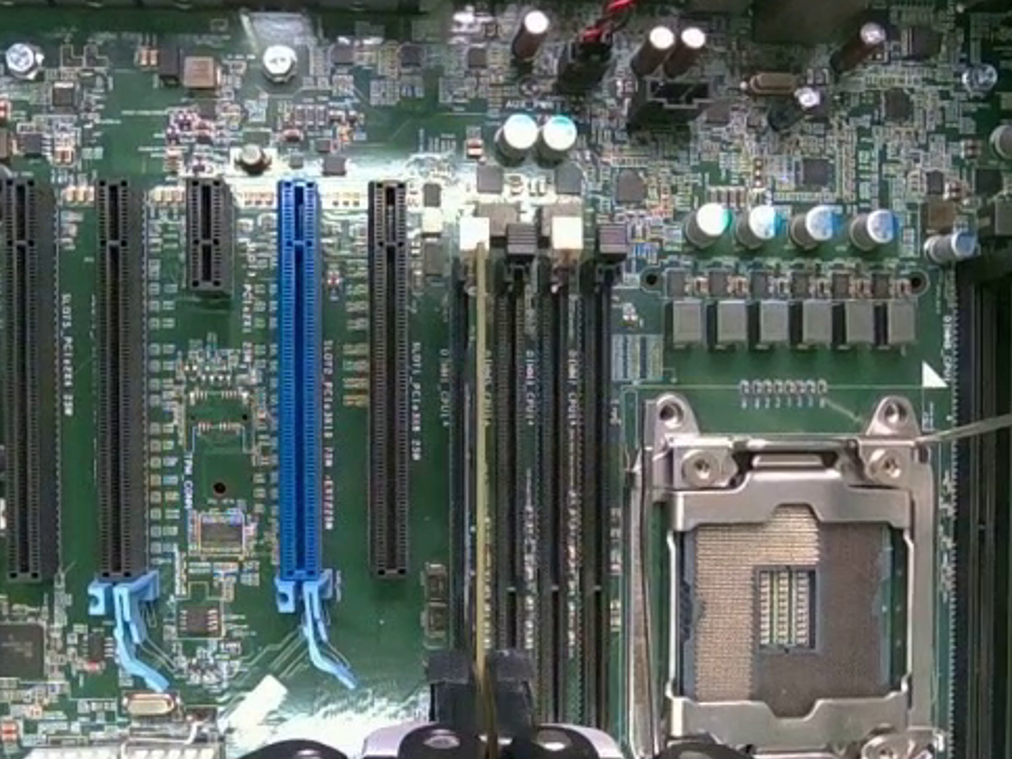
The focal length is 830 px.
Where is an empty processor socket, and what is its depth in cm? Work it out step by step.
Pixel: (787, 609)
Endpoints: (668, 597), (936, 591)
Size in the image = √((936 - 668)² + (597 - 591)²) = 268 px
Real size ≈ 6.8 cm
Depth = focal length × real size / size in the image = 830 × 6.8 / 268 = 21.1 cm
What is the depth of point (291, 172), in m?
0.193
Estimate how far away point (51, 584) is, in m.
0.192
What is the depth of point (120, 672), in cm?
19.2
